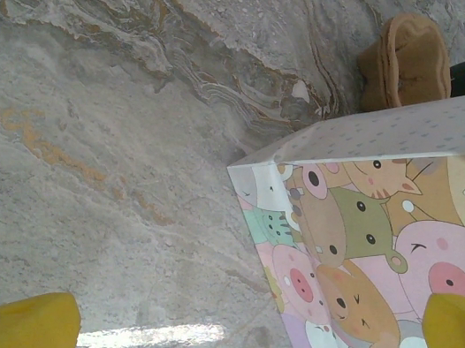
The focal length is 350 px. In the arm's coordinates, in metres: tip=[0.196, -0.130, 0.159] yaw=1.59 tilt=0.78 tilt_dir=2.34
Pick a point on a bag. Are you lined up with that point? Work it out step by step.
Bag: pixel (379, 210)
Where the gripper would land if lowered straight down: (108, 249)
Offset right in the image: about 0.098 m
Offset up in the image: about 0.025 m
Image right, in the arm's axes = (cos(yaw), sin(yaw)) = (cos(1.59), sin(1.59)) = (-0.019, 1.000)
Image up, in the arm's axes = (-sin(yaw), cos(yaw)) = (-1.000, -0.019)
Move = offset right * image right + offset up * image up = 0.098 * (-0.019, 1.000) + 0.025 * (-1.000, -0.019) = (-0.027, 0.098) m
Target = tip + move = (0.196, -0.130) + (-0.027, 0.098) = (0.169, -0.032) m
Length of the move = sqrt((-0.027)^2 + 0.098^2) = 0.102 m
Lined up (within 0.02 m)? 0.102 >= 0.02, so no
